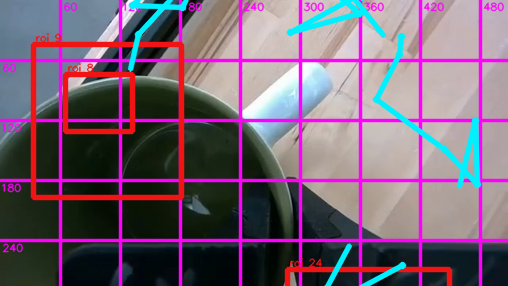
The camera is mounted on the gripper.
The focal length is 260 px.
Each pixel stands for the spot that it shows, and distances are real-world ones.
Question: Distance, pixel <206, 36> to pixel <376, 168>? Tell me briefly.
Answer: Close to 14.2 cm.

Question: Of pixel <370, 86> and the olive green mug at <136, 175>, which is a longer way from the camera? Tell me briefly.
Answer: Pixel <370, 86>, by depth.

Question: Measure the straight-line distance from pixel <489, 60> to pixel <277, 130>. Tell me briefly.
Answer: Estimated: 16.2 cm.

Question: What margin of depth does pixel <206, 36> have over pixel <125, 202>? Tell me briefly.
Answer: The gap is 4.0 cm.

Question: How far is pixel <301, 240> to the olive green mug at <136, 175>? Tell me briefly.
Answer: Around 9.6 cm, point to point.

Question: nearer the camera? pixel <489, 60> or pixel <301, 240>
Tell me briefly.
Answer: I'd say pixel <301, 240>.

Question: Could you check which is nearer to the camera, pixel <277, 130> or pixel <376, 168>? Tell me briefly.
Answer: pixel <277, 130>

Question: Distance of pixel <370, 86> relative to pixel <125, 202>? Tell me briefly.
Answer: Just about 16.3 cm.

